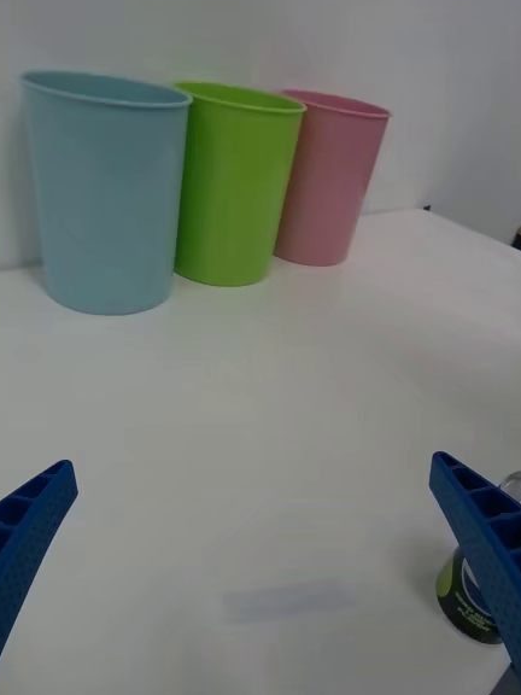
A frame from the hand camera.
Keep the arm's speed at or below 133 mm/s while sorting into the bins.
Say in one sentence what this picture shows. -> Three coloured bins stand in a row at the back of a white table, with a can partly hidden behind one of the blue gripper fingers.
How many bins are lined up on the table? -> Three bins
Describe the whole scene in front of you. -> A white tabletop stretches out in front of you, with light blue, green and pink bins lined up near a pale wall. Your two blue gripper fingers reach in from the left and right edges. A can with a dark and green label is partly hidden behind the finger on the right.
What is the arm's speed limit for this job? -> The arm's speed limit is 133 mm/s.
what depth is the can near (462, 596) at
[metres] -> 0.294
